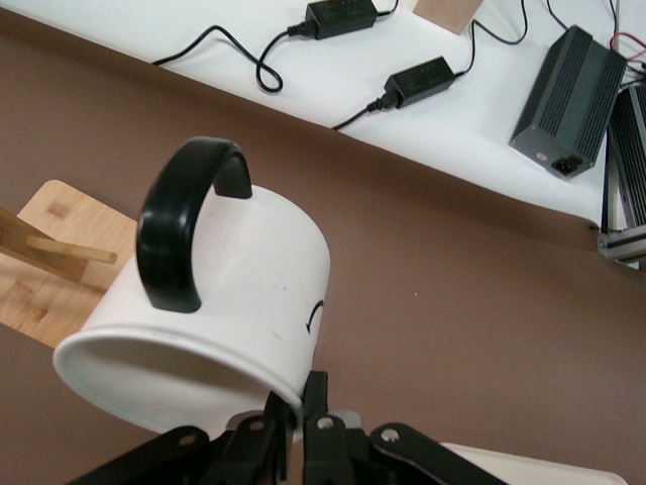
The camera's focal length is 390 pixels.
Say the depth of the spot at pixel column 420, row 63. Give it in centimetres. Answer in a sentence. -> Seen from the camera, the spot at pixel column 420, row 63 lies at a depth of 65 cm.
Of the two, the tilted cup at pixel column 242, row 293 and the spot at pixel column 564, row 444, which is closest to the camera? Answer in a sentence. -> When the tilted cup at pixel column 242, row 293 and the spot at pixel column 564, row 444 are compared by distance to the camera, the closer is the tilted cup at pixel column 242, row 293.
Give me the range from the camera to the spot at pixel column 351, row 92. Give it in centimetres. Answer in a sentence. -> The spot at pixel column 351, row 92 lies at roughly 60 cm from the camera.
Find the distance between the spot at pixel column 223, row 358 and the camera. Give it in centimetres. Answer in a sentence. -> Measured from the camera, the spot at pixel column 223, row 358 is 12 cm away.
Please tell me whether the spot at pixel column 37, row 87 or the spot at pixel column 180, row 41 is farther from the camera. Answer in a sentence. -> Given the spot at pixel column 37, row 87 and the spot at pixel column 180, row 41, the farther one from the lens is the spot at pixel column 180, row 41.
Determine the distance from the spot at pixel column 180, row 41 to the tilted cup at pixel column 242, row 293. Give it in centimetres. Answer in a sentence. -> Measured in 3D, the distance from the spot at pixel column 180, row 41 to the tilted cup at pixel column 242, row 293 is 55 cm.
